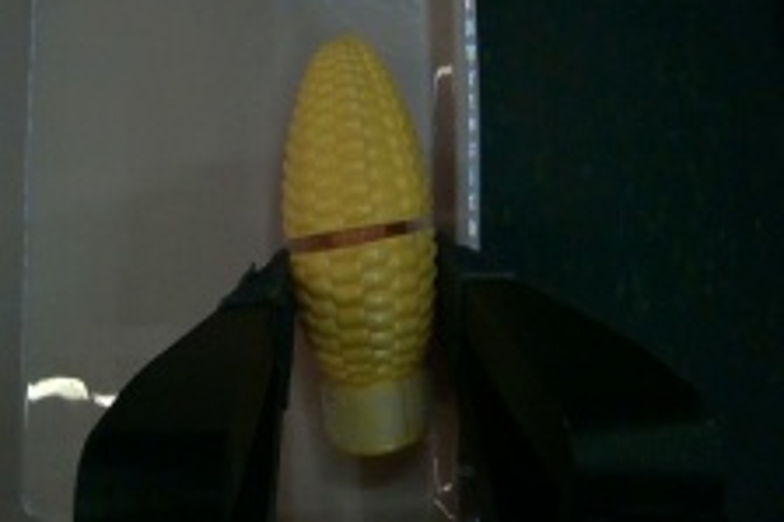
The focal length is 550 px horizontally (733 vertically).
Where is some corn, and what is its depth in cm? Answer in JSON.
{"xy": [355, 190], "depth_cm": 12.9}
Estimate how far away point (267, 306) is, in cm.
11.1
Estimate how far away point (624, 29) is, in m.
0.158
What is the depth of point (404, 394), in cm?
13.1
